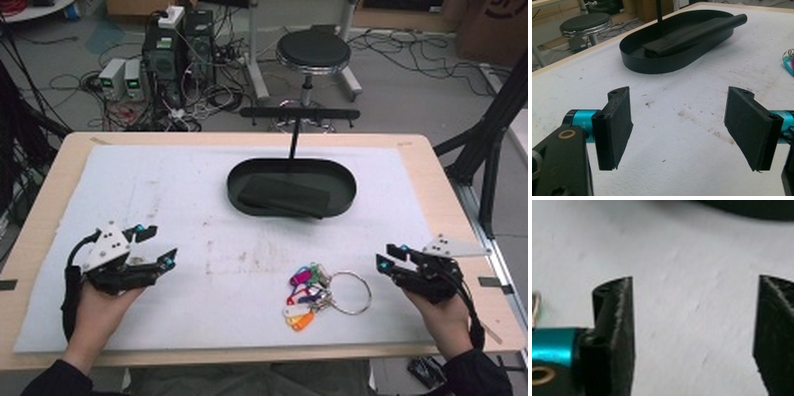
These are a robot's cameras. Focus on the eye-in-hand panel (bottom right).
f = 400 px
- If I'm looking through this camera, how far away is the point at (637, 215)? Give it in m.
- 0.260 m
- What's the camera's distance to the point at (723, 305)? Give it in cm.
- 19.9 cm
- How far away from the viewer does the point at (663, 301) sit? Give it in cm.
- 20.3 cm
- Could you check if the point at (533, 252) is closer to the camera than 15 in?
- Yes
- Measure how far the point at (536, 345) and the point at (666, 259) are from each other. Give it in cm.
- 14.7 cm
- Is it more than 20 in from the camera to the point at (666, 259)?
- No
